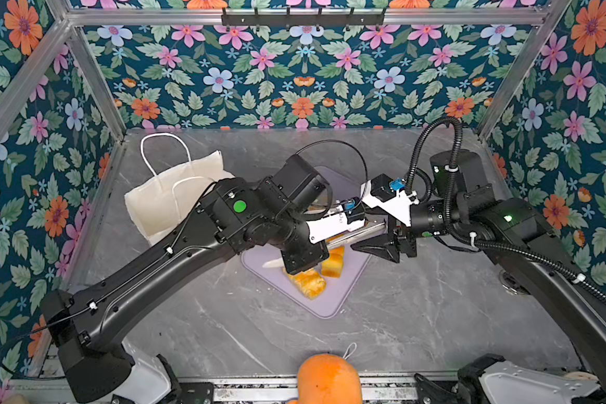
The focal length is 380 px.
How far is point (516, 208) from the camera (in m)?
0.506
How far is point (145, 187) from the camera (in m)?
0.773
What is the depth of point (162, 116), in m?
1.230
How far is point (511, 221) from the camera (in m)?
0.493
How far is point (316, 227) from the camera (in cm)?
58.8
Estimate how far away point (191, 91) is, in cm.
115.4
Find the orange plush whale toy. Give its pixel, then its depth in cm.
(330, 396), 68.7 cm
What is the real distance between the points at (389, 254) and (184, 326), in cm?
51.9
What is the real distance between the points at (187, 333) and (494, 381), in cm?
60.6
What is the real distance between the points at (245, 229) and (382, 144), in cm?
85.9
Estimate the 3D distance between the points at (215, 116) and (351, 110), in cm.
43.5
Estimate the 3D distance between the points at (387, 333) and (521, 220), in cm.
46.8
